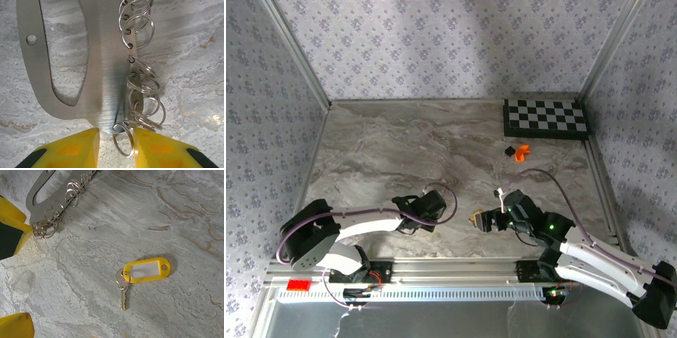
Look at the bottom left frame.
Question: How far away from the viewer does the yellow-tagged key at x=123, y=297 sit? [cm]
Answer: 20.3 centimetres

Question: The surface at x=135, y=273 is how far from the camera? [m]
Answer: 0.201 metres

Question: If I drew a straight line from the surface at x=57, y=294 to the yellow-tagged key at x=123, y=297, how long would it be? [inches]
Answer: 3.3 inches

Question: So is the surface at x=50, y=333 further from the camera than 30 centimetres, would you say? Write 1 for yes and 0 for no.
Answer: 0

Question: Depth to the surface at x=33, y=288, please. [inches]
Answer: 10.0 inches

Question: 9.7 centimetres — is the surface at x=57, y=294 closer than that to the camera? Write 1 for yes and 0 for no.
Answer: 0

